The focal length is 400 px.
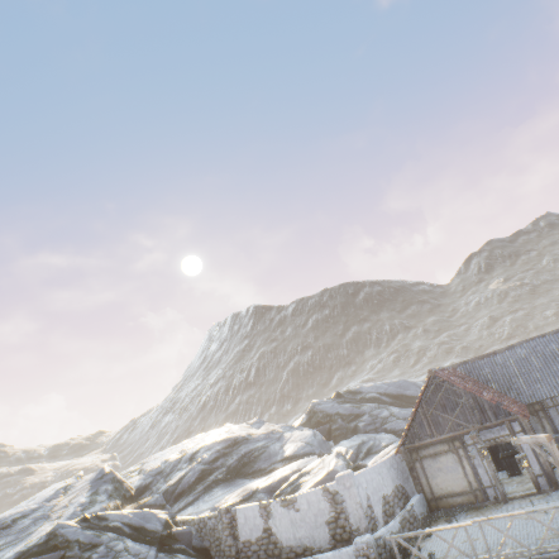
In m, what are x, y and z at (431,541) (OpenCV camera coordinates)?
(6.00, 10.20, 16.47)

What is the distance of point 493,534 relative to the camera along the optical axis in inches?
597

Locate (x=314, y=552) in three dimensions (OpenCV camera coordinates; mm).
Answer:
(1443, 10836, 17035)

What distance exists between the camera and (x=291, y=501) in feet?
58.5

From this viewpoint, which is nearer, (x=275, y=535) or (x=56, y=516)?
(x=275, y=535)

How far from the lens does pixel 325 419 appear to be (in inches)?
1539

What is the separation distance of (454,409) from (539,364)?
756 cm

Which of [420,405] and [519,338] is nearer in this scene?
[420,405]

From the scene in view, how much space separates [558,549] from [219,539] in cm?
1364

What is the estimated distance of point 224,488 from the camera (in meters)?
27.1

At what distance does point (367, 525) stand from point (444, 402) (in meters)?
6.64

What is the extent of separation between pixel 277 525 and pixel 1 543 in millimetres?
15378

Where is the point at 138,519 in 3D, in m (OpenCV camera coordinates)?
(-6.54, 11.14, 20.08)

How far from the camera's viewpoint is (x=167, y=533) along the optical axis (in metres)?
19.7

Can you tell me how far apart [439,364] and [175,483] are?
2462 inches

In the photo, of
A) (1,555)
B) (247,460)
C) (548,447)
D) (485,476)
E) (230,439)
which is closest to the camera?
(548,447)

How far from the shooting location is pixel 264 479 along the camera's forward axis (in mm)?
26190

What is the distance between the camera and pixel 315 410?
40.2 m

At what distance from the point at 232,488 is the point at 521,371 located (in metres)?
18.9

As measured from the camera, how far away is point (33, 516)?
2380cm

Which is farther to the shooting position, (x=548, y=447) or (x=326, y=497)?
(x=326, y=497)

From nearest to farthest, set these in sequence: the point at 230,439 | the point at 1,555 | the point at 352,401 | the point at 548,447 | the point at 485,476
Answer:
1. the point at 548,447
2. the point at 485,476
3. the point at 1,555
4. the point at 230,439
5. the point at 352,401

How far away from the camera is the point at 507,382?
76.6 ft
